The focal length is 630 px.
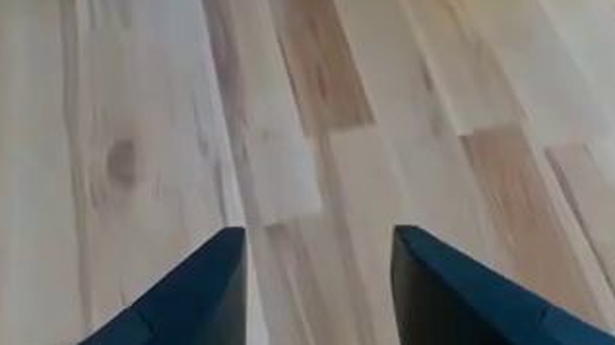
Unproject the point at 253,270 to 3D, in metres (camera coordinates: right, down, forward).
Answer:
(-0.030, 0.052, 0.338)

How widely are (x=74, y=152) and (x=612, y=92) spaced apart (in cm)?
32.9

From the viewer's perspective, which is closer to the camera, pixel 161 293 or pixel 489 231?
pixel 161 293

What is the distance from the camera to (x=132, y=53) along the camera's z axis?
40.8 cm

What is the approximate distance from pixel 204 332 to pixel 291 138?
1.023 feet

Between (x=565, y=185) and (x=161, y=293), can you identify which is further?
(x=565, y=185)

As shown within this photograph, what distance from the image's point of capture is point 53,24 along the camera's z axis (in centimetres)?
41.9

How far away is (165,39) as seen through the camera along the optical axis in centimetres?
41.3

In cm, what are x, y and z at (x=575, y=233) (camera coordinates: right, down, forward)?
(14.3, 3.2, 35.0)

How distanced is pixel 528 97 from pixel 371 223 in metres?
0.130

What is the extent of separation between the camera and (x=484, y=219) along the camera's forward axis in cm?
35.3

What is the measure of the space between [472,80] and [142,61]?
8.32 inches

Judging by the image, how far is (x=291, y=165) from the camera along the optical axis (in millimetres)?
369

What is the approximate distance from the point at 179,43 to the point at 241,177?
11.0 cm

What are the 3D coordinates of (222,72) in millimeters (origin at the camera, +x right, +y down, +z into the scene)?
(-56, -64, 400)

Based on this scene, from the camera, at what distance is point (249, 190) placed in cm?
36.1

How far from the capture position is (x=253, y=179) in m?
0.365

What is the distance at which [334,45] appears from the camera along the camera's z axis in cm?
41.1

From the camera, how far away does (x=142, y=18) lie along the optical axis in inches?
16.63

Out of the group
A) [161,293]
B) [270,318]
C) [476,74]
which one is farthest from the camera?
[476,74]

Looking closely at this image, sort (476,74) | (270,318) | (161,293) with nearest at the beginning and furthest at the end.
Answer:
(161,293), (270,318), (476,74)

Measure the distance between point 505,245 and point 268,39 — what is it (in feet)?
0.638
